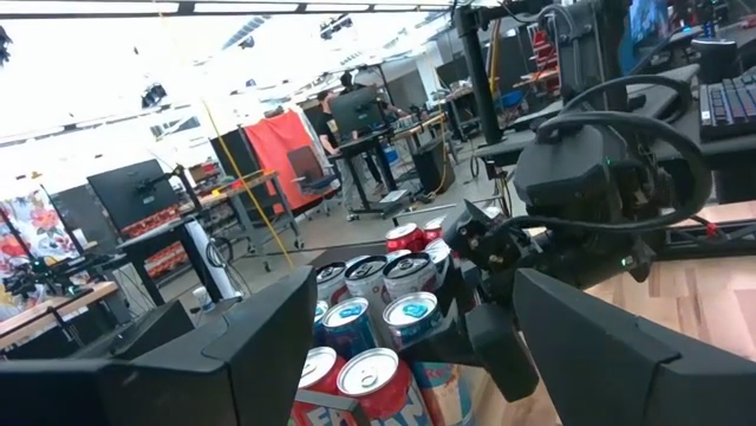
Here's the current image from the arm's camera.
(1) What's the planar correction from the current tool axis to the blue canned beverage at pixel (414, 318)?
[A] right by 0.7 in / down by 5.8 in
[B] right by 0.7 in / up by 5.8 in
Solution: A
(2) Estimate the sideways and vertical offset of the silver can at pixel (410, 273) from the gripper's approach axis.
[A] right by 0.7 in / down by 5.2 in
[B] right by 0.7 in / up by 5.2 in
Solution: A
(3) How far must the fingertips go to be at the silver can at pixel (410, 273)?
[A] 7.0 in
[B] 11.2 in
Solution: B
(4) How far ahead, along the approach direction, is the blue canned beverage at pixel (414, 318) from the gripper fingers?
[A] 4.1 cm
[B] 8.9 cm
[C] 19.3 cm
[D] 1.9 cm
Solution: C
